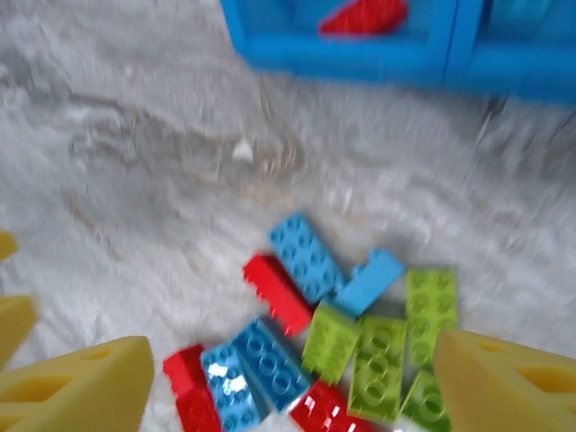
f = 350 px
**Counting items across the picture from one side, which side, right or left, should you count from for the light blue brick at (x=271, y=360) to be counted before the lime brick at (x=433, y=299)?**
left

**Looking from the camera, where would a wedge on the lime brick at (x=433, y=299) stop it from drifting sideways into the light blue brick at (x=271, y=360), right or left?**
left

